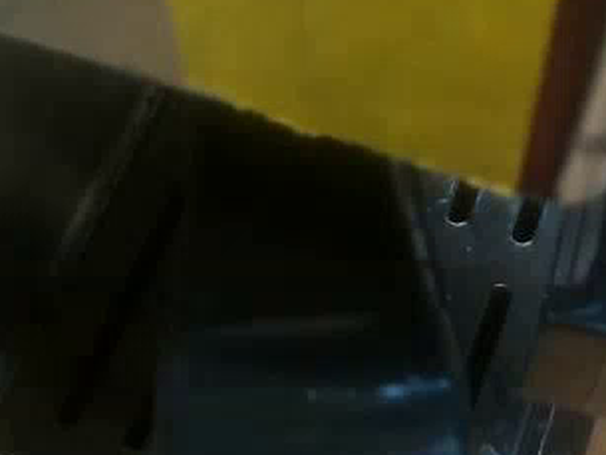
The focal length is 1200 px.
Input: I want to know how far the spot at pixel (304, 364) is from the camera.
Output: It's roughly 3.8 inches from the lens.
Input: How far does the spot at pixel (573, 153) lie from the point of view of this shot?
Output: It's 3.1 inches away.
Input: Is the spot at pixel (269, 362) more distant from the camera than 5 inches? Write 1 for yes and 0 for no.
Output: 0
